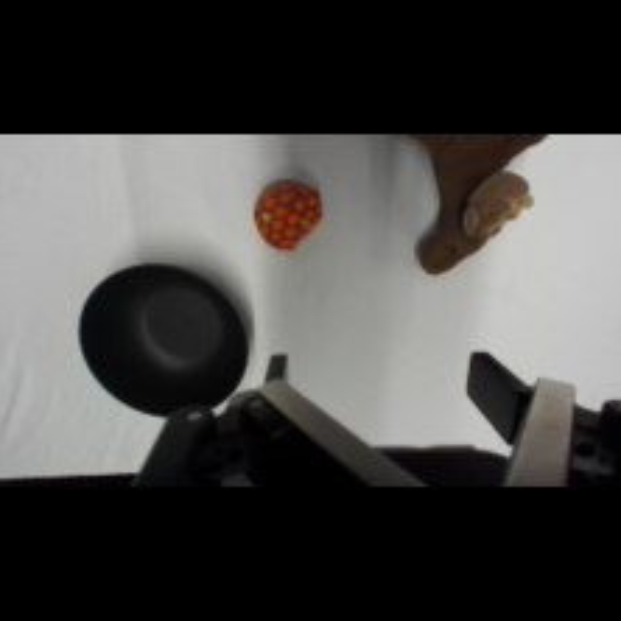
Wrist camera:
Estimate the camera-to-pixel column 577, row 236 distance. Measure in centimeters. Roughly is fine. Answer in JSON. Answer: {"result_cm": 40}
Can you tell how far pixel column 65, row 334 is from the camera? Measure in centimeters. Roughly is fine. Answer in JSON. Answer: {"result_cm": 41}
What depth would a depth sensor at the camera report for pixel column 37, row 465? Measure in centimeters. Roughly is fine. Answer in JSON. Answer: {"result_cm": 47}
